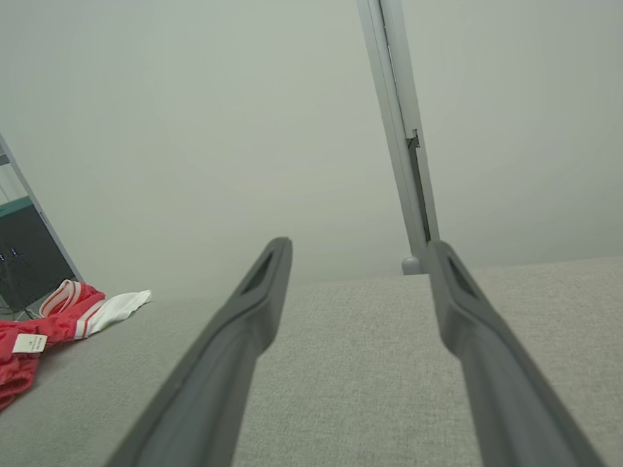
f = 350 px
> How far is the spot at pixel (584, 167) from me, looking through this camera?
In this image, the depth of the spot at pixel (584, 167) is roughly 505 millimeters.
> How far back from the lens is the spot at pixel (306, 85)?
Along the camera's viewing axis, the spot at pixel (306, 85) is 626 millimeters out.
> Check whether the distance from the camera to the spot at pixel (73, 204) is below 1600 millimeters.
yes
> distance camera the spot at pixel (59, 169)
The range from the camera to the spot at pixel (59, 169) is 932 millimeters.
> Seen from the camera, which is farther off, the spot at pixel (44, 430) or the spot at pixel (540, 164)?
Given the spot at pixel (44, 430) and the spot at pixel (540, 164), the farther one from the lens is the spot at pixel (540, 164).
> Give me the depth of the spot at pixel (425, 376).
The z-distance from the camera to the spot at pixel (425, 376) is 261 millimeters.
